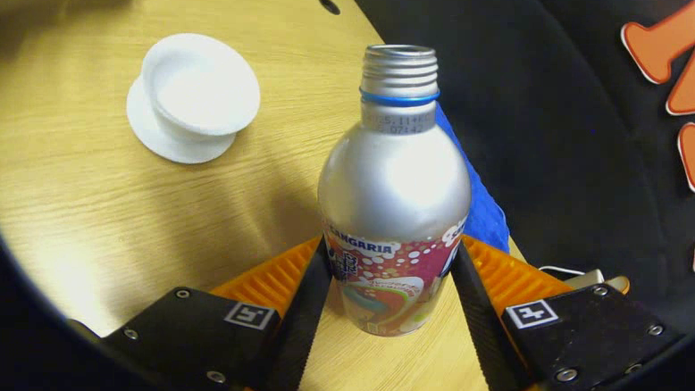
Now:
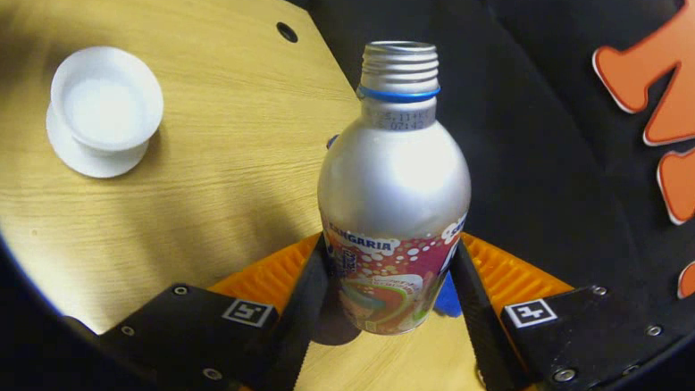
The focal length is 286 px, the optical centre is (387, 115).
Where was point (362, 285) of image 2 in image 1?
on the gripper
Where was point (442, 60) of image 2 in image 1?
[481, 30]
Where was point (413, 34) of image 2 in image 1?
[451, 5]
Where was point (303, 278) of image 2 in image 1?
on the gripper
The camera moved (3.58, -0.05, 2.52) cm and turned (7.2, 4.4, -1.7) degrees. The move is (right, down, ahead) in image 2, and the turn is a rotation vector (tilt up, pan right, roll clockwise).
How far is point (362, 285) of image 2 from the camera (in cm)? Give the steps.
Same point in image 1: it moves with the camera, so can't triangulate
Depth by eye ≈ 10.0 cm
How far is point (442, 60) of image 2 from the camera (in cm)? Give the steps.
Same point in image 1: (481, 30)
Lens distortion: too large to triangulate
Depth by eye ≈ 40.5 cm
